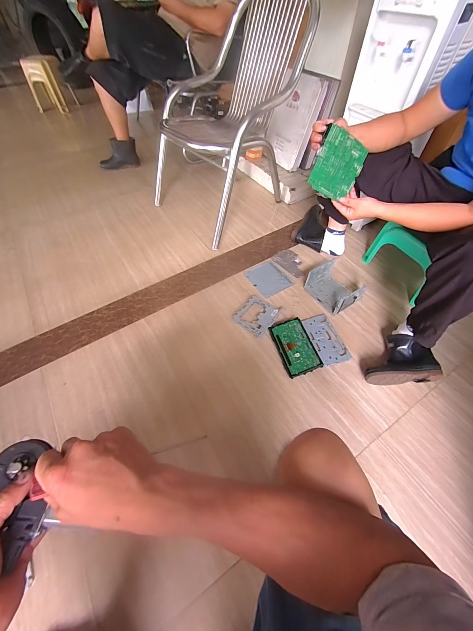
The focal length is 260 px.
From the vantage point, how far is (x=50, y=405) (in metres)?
0.821

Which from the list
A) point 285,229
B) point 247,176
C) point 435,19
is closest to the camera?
point 435,19

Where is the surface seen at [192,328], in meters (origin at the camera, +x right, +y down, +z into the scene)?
(-0.164, 0.048, 0.972)

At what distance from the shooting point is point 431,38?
760 millimetres

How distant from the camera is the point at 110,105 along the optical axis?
1513 mm

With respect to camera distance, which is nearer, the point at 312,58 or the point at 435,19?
the point at 435,19

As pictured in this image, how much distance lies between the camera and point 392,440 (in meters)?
0.741

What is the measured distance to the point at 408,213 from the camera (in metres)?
0.731

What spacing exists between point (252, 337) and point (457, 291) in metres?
0.584

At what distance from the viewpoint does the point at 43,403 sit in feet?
2.721

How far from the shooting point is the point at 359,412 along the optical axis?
789 millimetres

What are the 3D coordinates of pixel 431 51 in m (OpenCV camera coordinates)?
(0.582, -0.786, 0.774)

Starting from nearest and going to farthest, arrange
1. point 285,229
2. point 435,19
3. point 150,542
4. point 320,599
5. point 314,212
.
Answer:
point 320,599 < point 150,542 < point 435,19 < point 314,212 < point 285,229

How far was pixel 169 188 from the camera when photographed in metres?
1.612

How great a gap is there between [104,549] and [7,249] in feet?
4.533

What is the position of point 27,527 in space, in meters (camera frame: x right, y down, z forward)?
(-0.216, 0.219, 0.267)

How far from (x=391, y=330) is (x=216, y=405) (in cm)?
66.8

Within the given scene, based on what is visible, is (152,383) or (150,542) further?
(152,383)

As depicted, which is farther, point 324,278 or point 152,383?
point 324,278

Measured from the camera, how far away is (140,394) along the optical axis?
840 mm

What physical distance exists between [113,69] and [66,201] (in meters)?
0.749

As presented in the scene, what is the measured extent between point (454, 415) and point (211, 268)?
0.994m

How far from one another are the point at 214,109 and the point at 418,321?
232.5cm
